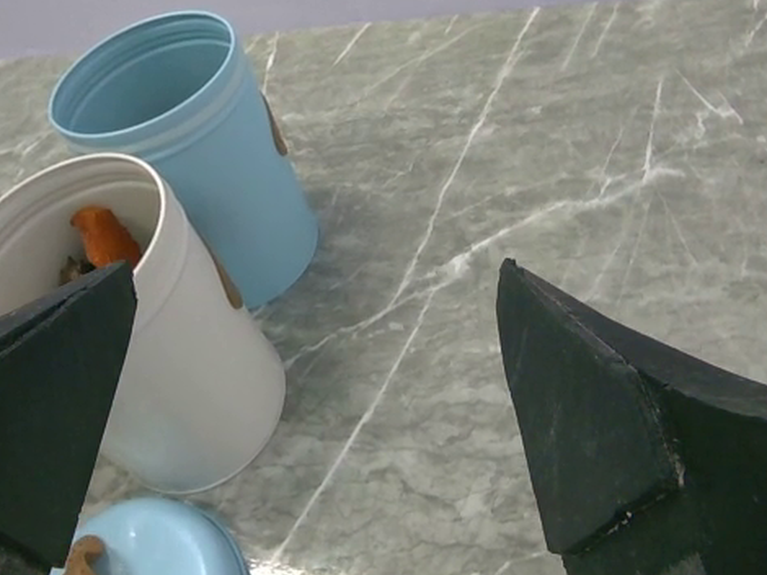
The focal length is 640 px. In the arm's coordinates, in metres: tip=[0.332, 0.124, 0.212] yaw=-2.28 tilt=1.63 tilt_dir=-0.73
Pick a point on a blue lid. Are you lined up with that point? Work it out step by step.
Blue lid: at (170, 548)
Going straight down, the gripper lands at: (445, 540)
Error right in the picture ≈ -0.124 m
Error up in the picture ≈ -0.003 m
Picture right, in the arm's axes = (cos(yaw), sin(yaw)) = (cos(-2.28), sin(-2.28)) = (-0.651, -0.759)
Picture up, in the arm's axes = (-sin(yaw), cos(yaw)) = (0.759, -0.651)
Move = error right × picture right + error up × picture up = -0.124 × (-0.651, -0.759) + (-0.003) × (0.759, -0.651) = (0.078, 0.096) m
Goal = tip + move = (0.332, 0.124) + (0.078, 0.096) = (0.410, 0.220) m
Length of the move = √(0.078² + 0.096²) = 0.124 m
Lined up (within 0.02 m)? 0.124 ≥ 0.02, so no
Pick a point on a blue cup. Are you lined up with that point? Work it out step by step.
Blue cup: at (164, 93)
Going straight down, the gripper lands at: (445, 540)
Error right in the picture ≈ -0.132 m
Error up in the picture ≈ 0.236 m
Picture right, in the arm's axes = (cos(yaw), sin(yaw)) = (cos(-2.28), sin(-2.28)) = (-0.651, -0.759)
Picture up, in the arm's axes = (-sin(yaw), cos(yaw)) = (0.759, -0.651)
Move = error right × picture right + error up × picture up = -0.132 × (-0.651, -0.759) + 0.236 × (0.759, -0.651) = (0.265, -0.053) m
Goal = tip + move = (0.332, 0.124) + (0.265, -0.053) = (0.597, 0.071) m
Length of the move = √(0.265² + (-0.053)²) = 0.270 m
Lined up (within 0.02 m)? 0.270 ≥ 0.02, so no
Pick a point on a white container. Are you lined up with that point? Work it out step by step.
White container: at (199, 396)
Going straight down, the gripper lands at: (445, 540)
Error right in the picture ≈ -0.097 m
Error up in the picture ≈ 0.049 m
Picture right, in the arm's axes = (cos(yaw), sin(yaw)) = (cos(-2.28), sin(-2.28)) = (-0.651, -0.759)
Picture up, in the arm's axes = (-sin(yaw), cos(yaw)) = (0.759, -0.651)
Move = error right × picture right + error up × picture up = -0.097 × (-0.651, -0.759) + 0.049 × (0.759, -0.651) = (0.100, 0.042) m
Goal = tip + move = (0.332, 0.124) + (0.100, 0.042) = (0.432, 0.166) m
Length of the move = √(0.100² + 0.042²) = 0.108 m
Lined up (within 0.02 m)? 0.108 ≥ 0.02, so no
